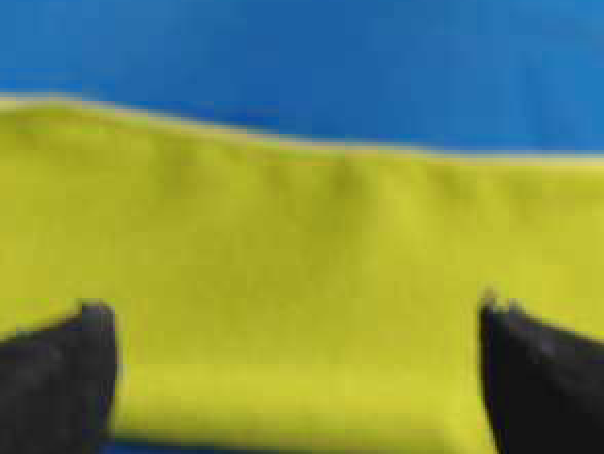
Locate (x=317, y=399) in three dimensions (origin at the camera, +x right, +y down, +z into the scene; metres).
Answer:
(0.005, 0.051, 0.388)

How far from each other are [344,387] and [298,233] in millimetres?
77

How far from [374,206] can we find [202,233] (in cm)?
6.3

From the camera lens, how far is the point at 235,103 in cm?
53.1

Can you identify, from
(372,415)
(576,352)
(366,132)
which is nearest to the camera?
(576,352)

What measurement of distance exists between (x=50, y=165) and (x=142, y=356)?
10.5 cm

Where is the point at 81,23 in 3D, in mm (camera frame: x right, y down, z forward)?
(-97, -89, 576)

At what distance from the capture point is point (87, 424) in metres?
0.15

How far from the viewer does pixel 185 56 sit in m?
0.56

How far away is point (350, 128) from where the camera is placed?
51.8 centimetres

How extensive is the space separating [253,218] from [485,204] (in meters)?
0.08

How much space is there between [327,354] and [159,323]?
0.07 meters

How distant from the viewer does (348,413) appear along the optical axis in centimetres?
38.3

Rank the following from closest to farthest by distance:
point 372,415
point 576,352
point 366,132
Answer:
1. point 576,352
2. point 372,415
3. point 366,132

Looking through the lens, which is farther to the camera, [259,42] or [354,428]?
[259,42]

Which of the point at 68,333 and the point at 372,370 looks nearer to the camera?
the point at 68,333

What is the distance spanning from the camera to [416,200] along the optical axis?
45.0 centimetres

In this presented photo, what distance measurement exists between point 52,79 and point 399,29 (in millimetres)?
149

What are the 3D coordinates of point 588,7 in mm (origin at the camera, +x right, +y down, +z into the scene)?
(125, -96, 578)

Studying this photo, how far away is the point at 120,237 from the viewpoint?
0.46 metres

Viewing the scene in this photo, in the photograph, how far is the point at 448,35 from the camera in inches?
22.24

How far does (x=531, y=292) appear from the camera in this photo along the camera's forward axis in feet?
1.37

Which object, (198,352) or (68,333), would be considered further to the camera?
(198,352)
